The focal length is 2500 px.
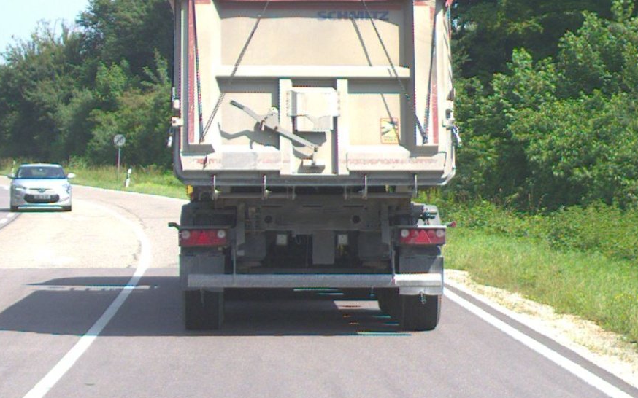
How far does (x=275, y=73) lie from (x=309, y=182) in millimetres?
1013

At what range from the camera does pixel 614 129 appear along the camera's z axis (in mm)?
52458

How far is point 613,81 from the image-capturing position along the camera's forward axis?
59.5 meters

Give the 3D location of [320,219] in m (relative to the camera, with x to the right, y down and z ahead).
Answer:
(0.02, 0.18, 22.58)

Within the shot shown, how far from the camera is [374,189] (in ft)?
72.0

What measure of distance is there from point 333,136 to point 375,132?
362 millimetres

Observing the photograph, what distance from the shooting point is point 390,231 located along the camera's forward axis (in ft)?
74.3

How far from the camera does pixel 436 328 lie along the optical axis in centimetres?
2289

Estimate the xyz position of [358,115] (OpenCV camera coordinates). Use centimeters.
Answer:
(35, -73, 2195)

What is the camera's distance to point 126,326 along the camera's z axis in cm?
2423

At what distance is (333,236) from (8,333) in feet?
10.2

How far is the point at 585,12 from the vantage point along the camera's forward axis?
72916mm

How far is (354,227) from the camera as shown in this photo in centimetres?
2257

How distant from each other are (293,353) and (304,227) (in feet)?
7.35

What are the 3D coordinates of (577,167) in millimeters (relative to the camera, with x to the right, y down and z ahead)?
(5381, -652, 51890)

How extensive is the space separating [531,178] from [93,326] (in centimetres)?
3902

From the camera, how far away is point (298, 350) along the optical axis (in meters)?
21.0
